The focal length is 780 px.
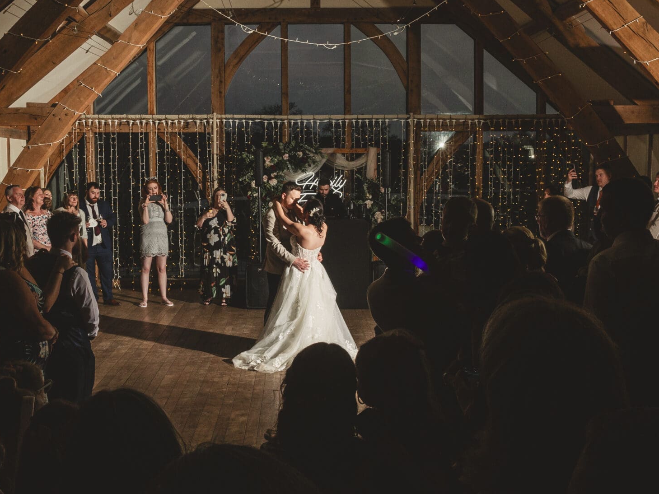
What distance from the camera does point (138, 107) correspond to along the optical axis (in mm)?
11049

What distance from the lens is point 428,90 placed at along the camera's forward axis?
11228 mm

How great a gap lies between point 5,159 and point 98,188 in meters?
3.24

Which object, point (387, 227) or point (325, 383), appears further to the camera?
point (387, 227)

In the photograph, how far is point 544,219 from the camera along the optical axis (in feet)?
12.3

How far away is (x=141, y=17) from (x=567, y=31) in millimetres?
4686

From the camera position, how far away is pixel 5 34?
6.77 meters

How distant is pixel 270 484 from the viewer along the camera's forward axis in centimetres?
62

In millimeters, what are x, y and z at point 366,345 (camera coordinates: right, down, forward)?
(92, 247, 1949)

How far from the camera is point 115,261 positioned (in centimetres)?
1012

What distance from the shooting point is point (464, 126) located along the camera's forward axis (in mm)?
10845

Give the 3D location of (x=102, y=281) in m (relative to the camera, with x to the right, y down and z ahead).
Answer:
(-2.47, 0.37, 8.41)

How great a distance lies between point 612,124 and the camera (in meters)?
9.53

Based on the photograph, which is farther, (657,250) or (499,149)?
(499,149)

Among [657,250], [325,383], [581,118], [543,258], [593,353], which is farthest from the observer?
[581,118]

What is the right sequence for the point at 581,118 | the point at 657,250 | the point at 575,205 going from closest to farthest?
the point at 657,250 → the point at 581,118 → the point at 575,205

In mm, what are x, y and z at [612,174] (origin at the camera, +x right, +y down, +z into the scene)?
(2901, -745, 8127)

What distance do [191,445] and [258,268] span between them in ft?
15.5

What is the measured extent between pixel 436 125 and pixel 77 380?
8317 millimetres

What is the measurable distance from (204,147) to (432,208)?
128 inches

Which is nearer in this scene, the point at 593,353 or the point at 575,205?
the point at 593,353

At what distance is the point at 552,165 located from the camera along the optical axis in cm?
1059

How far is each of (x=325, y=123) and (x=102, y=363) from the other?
19.8 ft
